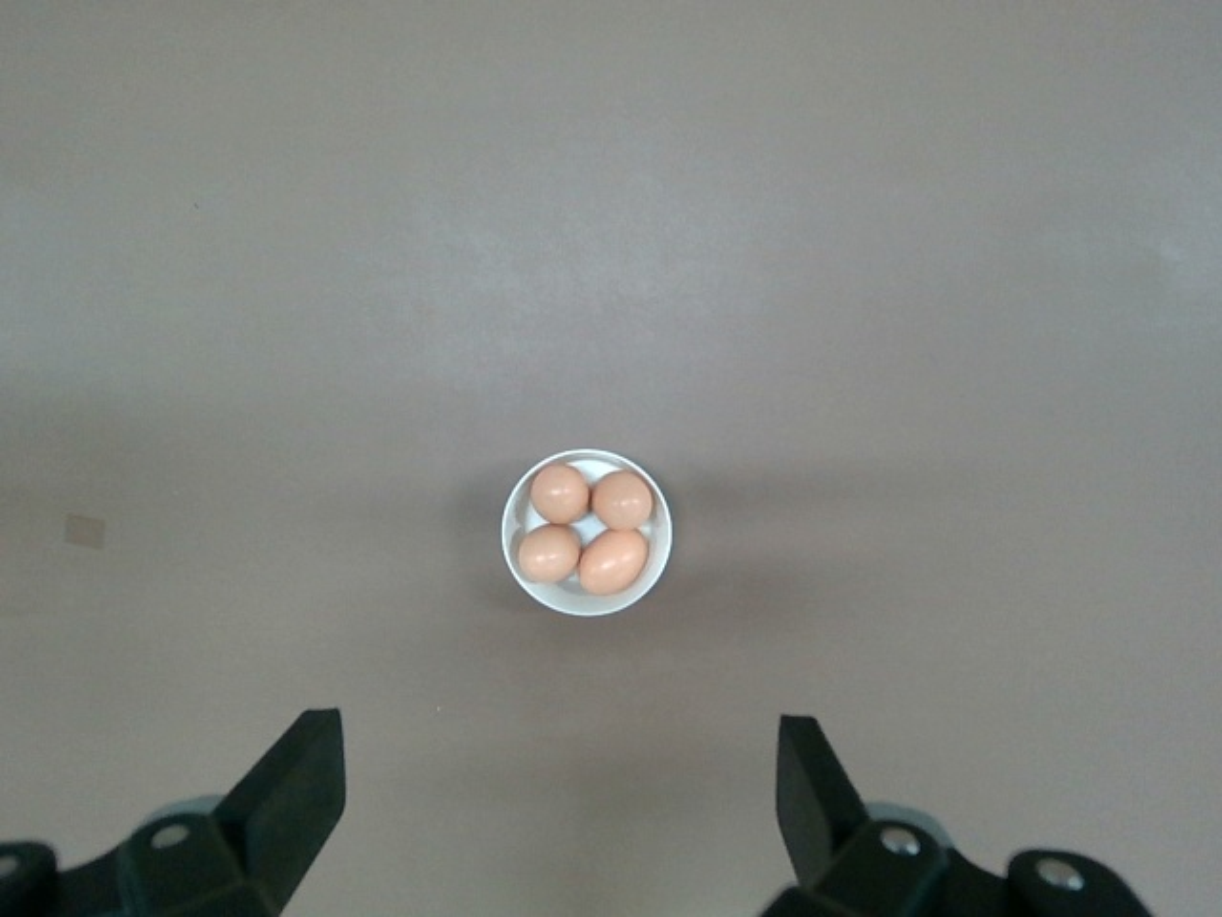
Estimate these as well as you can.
If an opening were sized for the egg @ x=613, y=558 but the white bowl @ x=566, y=597 needed to pass through, would it be too wide or too narrow? Answer: too narrow
Held at the same distance in front of a wrist camera, which would block more of the view, the egg @ x=613, y=558 or the white bowl @ x=566, y=597? Answer: the white bowl
